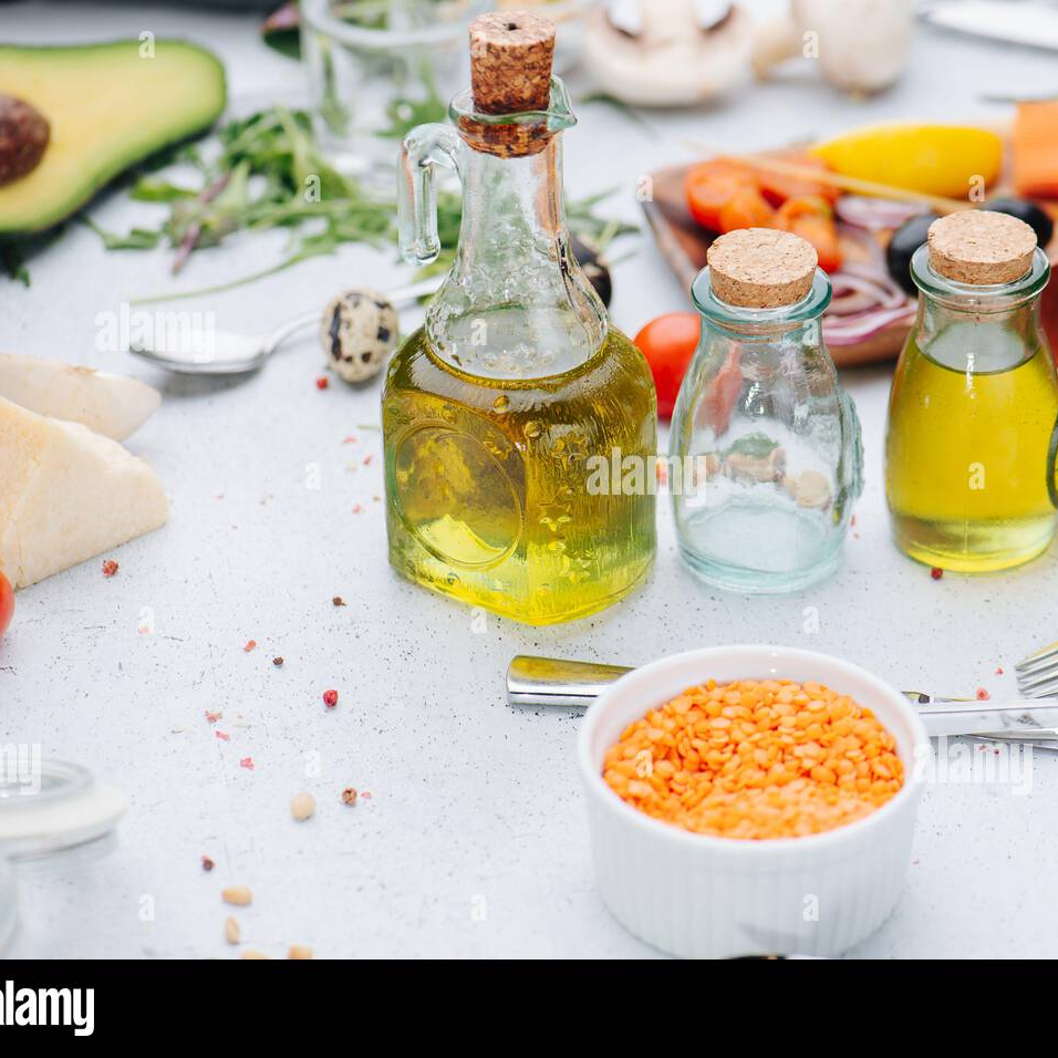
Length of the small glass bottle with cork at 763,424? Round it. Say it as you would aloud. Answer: Eleven centimetres
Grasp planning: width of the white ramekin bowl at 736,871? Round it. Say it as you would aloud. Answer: Eight centimetres
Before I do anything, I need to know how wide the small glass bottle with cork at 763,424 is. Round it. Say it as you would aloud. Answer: Six centimetres
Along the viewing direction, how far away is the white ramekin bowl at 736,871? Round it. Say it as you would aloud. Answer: Sixty-four centimetres
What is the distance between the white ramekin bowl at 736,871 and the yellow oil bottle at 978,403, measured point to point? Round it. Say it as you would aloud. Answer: Nineteen centimetres
